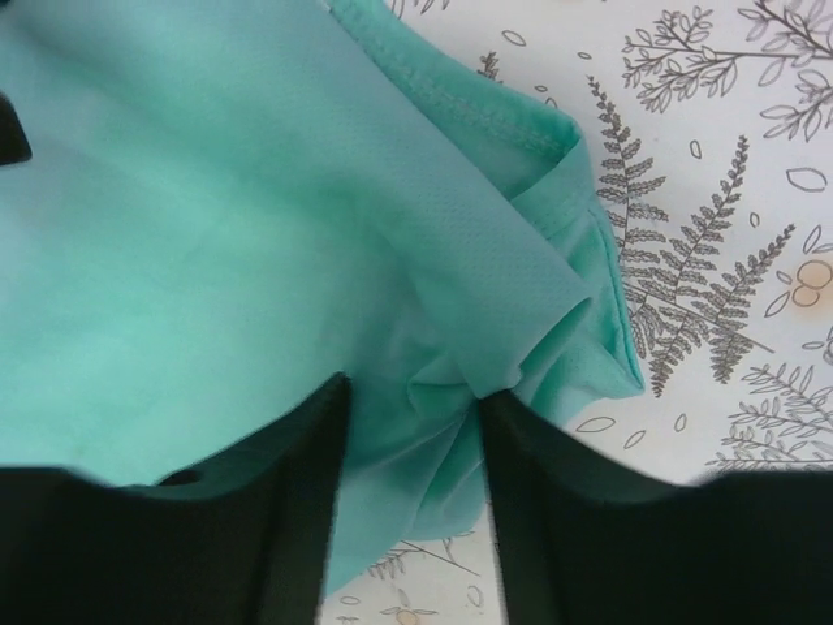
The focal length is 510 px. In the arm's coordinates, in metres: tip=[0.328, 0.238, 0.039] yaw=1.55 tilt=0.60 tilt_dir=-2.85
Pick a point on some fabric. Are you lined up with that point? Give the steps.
Fabric: pixel (273, 195)
Spot straight below the gripper: (412, 384)
Offset right in the picture ≈ -0.040 m
Offset up in the picture ≈ 0.052 m
Picture right, in the arm's axes = (cos(yaw), sin(yaw)) = (cos(1.55), sin(1.55)) = (0.021, 1.000)
Picture up, in the arm's axes = (-sin(yaw), cos(yaw)) = (-1.000, 0.021)
Move = offset right × picture right + offset up × picture up = -0.040 × (0.021, 1.000) + 0.052 × (-1.000, 0.021) = (-0.053, -0.039) m
Goal = tip + move = (0.328, 0.238) + (-0.053, -0.039) = (0.275, 0.199) m
Distance to move = √((-0.053)² + (-0.039)²) = 0.066 m
Lined up (within 0.02 m)? 0.066 ≥ 0.02, so no
